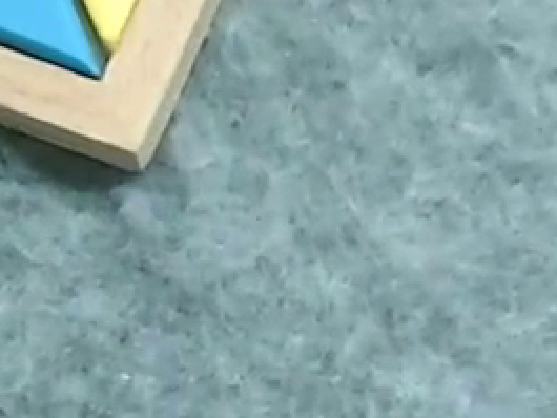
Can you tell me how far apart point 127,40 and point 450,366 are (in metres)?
0.073

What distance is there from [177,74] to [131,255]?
0.030m

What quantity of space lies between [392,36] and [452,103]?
0.016 metres

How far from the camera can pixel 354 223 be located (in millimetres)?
154

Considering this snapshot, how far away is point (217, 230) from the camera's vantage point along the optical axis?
153 millimetres

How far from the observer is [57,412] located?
0.143 meters

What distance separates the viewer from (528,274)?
0.152 m

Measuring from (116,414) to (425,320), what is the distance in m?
0.050

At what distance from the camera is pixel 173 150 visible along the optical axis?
0.158 m

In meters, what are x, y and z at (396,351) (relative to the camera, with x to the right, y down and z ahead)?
(0.019, 0.022, 0.147)

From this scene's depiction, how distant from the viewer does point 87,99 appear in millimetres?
150

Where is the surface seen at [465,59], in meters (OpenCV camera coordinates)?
(0.032, -0.025, 0.164)

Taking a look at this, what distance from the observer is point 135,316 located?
0.486ft

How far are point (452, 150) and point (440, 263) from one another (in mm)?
20

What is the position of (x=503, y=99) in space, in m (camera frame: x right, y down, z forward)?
(0.038, -0.018, 0.162)

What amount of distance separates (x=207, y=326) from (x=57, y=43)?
0.050 metres

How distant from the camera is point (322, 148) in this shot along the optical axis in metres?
0.158

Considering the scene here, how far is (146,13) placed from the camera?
6.11 inches
